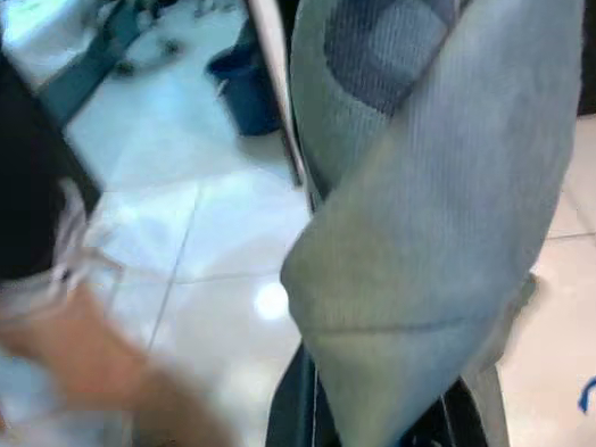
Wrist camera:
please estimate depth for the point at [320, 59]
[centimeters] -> Maybe 6.3 cm.
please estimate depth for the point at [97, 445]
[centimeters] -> Maybe 93.5 cm.
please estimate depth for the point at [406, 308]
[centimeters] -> Maybe 6.0 cm.
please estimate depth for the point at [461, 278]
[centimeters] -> Maybe 6.0 cm.
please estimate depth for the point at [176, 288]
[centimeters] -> Maybe 120.4 cm.
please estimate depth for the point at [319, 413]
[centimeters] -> Maybe 7.0 cm.
